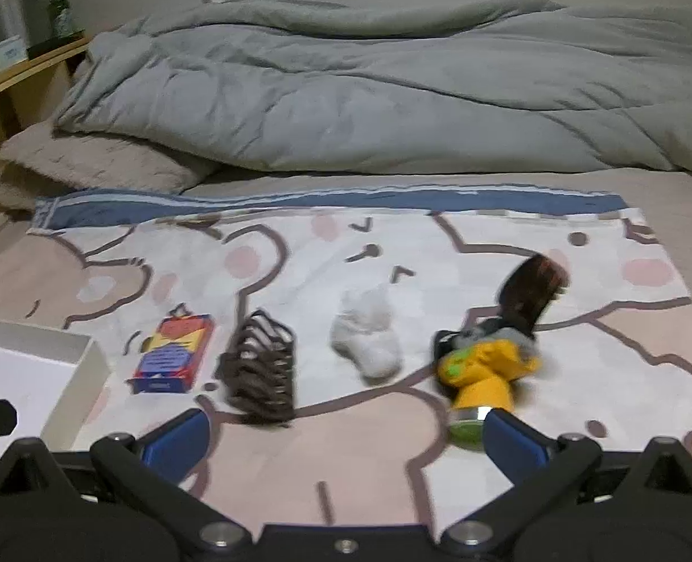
depth of pixel (620, 91)
(Unit: cm)
Roughly 55.2 cm.
Nearer to camera: pixel (260, 209), or pixel (358, 428)?
Pixel (358, 428), by the look of it.
Say which is nearer to the lens: pixel (233, 255) or pixel (333, 411).
The closer one is pixel (333, 411).
I want to know how far pixel (451, 70) is from the camera. (Unit: cm)
Maybe 63.2 cm.
How far is pixel (333, 411) located from pixel (156, 332), in cm?
About 21.3 cm apart.
Find the distance between pixel (156, 332) and the camera. (Unit: cm)
Pixel (156, 332) sits about 41.1 cm away.
Determine the distance from pixel (358, 428) to pixel (260, 209). (Unit: cm)
The distance is about 30.3 cm.
